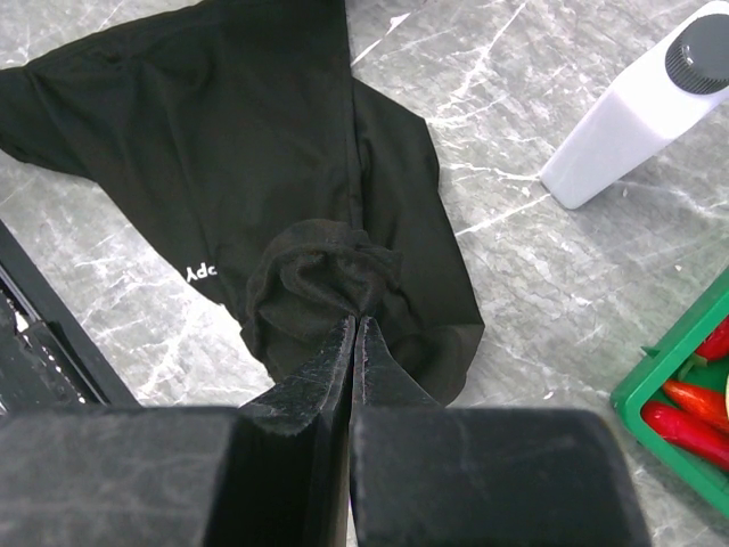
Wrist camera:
Is the spot at pixel (586, 269) out past 200 mm from the camera? (Y/N)
Answer:
Y
Distance of the spot at pixel (622, 481) relative to the spot at pixel (510, 51) (mm)?
Answer:
~449 mm
Distance of the spot at pixel (510, 51) from the lens (mm)?
Answer:
~408 mm
In this image, is the spot at pixel (472, 286) over 300 mm away from the camera? (Y/N)
Answer:
Y
In this photo, does the spot at pixel (385, 392) lie less than 200 mm from the point the shot was taken from? (Y/N)
Answer:
Y
Please tell me the depth of the spot at pixel (283, 222) as seen from the camera. Measure in mm.
Answer:
~394 mm
Range to the spot at pixel (622, 481) (mm)?
Answer:
~31 mm
Find the distance between the spot at pixel (84, 115) and the camera. Measure in mm.
Answer:
~443 mm
